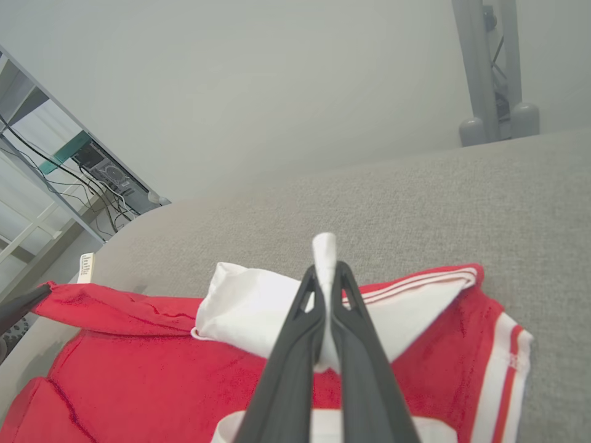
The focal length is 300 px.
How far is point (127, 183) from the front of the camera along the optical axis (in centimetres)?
159.4

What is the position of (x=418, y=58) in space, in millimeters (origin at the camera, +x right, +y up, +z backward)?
(186, 247, -462)

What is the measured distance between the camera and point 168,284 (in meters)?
0.346

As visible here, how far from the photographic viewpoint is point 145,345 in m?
0.279

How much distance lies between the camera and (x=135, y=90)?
77.0 centimetres

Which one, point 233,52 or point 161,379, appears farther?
point 233,52

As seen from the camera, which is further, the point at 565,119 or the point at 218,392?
the point at 565,119

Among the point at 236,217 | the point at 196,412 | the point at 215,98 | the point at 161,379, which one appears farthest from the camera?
the point at 215,98

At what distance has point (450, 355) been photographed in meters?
0.135

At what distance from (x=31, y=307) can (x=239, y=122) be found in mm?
513

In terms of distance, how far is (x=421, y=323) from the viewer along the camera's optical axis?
14.4 cm

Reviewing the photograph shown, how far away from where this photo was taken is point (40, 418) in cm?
26.9

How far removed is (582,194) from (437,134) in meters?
0.392

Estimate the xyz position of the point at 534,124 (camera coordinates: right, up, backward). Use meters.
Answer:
(0.366, 0.151, -0.441)

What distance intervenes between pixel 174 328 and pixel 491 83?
0.531 metres

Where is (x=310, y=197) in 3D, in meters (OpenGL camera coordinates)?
(0.016, 0.026, -0.332)

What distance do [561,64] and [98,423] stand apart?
65.4 cm

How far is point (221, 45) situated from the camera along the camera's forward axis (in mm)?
595

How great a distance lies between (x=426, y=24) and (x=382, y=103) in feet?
0.428

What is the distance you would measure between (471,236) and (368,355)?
0.491ft

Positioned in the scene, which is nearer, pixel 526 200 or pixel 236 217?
pixel 526 200

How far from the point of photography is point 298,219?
30.6 cm

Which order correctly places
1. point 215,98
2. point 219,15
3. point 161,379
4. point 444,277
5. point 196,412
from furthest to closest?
1. point 215,98
2. point 219,15
3. point 161,379
4. point 196,412
5. point 444,277
